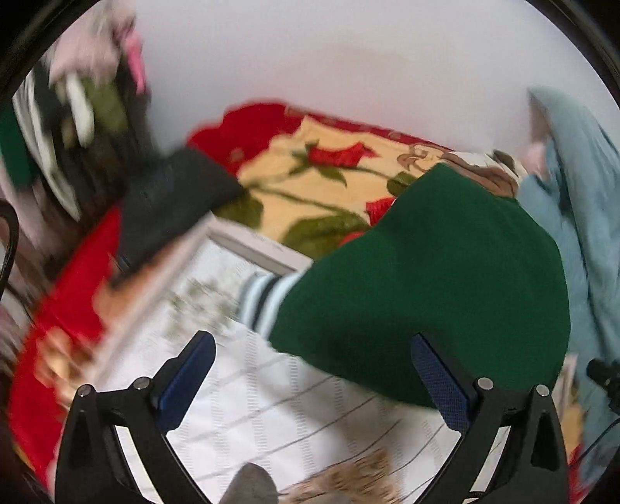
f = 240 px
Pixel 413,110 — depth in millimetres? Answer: 596
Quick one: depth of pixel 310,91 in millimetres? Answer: 689
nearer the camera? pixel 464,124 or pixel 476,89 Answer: pixel 476,89
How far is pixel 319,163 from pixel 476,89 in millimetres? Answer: 551
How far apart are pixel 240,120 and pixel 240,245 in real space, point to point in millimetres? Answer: 568
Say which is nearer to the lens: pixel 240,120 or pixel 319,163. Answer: pixel 319,163
